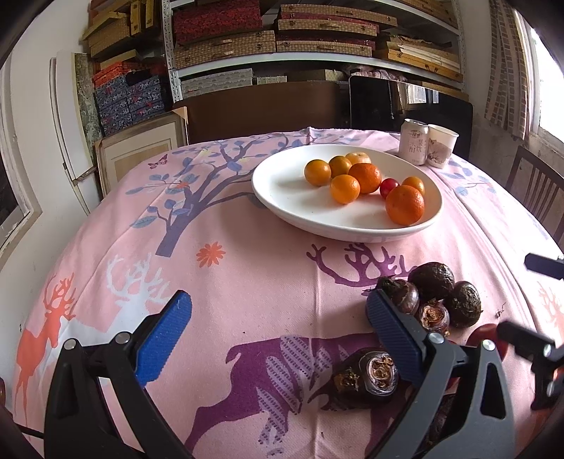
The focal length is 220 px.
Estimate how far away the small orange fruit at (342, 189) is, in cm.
26.3
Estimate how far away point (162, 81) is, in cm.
88.7
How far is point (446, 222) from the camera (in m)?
0.229
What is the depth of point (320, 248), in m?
0.213
